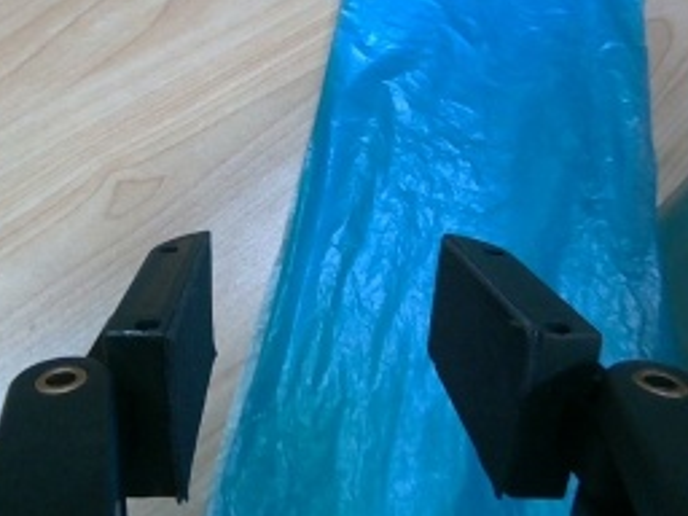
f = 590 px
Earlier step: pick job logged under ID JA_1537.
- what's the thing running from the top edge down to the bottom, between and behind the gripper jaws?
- It's a crinkled sheet or bag of thin, shiny plastic.
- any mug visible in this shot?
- No, no mug in view.
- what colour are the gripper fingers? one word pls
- Black
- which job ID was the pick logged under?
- JA_1537
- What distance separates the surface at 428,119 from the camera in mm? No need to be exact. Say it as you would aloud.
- Two hundred seven millimetres
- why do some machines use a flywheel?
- A flywheel stores rotational energy and smooths out changes in speed.
